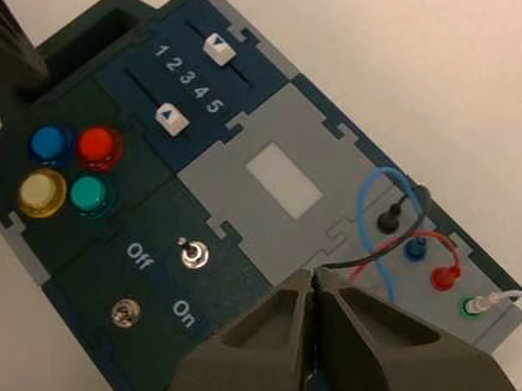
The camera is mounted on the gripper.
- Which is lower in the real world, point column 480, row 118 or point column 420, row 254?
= point column 480, row 118
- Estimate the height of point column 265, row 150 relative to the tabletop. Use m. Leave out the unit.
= 0.086
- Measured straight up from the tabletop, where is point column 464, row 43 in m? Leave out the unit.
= 0.000
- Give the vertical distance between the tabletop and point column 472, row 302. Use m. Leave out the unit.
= 0.094
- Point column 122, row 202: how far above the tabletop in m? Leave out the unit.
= 0.086
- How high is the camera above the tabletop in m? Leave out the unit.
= 0.393
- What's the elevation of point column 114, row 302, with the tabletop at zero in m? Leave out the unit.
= 0.085
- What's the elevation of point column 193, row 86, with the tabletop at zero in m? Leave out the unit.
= 0.087
